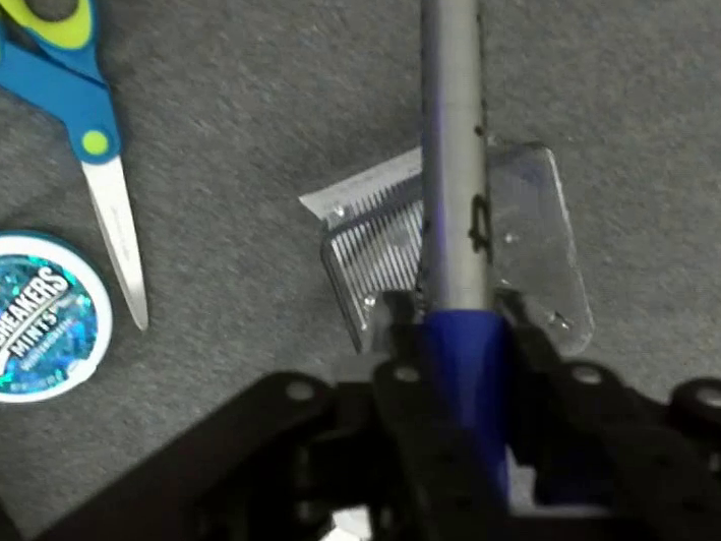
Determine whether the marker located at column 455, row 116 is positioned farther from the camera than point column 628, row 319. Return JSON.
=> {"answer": false}
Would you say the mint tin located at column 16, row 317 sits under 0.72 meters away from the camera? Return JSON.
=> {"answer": true}
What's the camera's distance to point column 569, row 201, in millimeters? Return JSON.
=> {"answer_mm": 396}
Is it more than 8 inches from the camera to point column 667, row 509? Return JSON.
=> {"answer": false}
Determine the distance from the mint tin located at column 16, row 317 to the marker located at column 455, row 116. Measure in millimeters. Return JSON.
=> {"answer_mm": 232}
